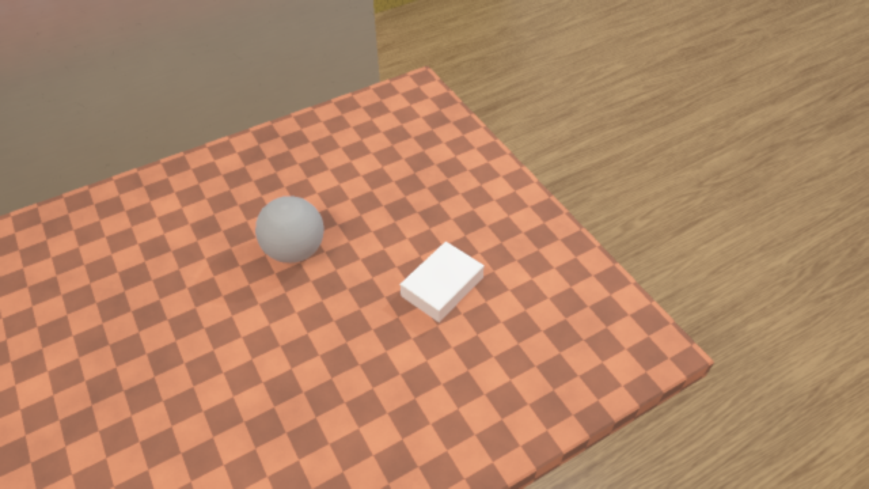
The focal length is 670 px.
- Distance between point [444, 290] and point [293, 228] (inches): 6.1 inches
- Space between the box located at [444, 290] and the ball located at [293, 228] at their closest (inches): 3.6 inches
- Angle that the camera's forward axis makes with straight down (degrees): 40°
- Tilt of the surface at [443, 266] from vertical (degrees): 90°
